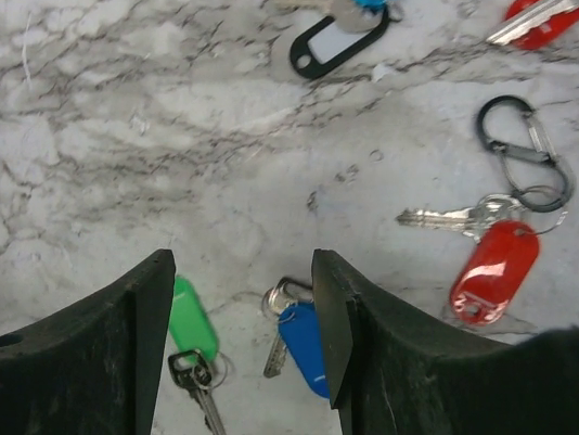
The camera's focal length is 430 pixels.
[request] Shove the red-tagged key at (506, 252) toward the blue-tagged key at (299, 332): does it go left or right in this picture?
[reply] left
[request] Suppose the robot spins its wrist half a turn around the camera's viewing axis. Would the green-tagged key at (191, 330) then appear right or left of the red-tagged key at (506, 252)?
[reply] right
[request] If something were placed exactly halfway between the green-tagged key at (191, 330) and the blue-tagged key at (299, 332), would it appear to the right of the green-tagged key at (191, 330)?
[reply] yes
